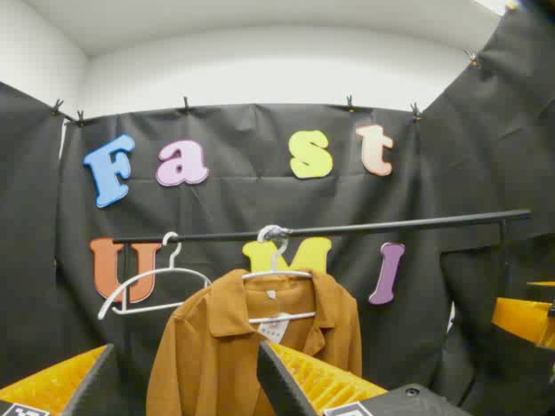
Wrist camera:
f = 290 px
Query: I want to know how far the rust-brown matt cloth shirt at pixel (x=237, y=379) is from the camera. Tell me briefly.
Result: The camera is 41.7 cm from the rust-brown matt cloth shirt at pixel (x=237, y=379).
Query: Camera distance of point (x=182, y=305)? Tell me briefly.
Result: I'd say 41.6 cm.
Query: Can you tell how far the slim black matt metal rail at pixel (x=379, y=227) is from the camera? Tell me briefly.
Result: Close to 42.3 cm.
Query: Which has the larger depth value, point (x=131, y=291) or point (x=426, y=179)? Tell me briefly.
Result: Probably point (x=426, y=179).
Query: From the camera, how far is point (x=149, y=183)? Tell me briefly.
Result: 104.0 cm, roughly.
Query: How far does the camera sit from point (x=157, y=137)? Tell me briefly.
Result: Its depth is about 109.8 cm.
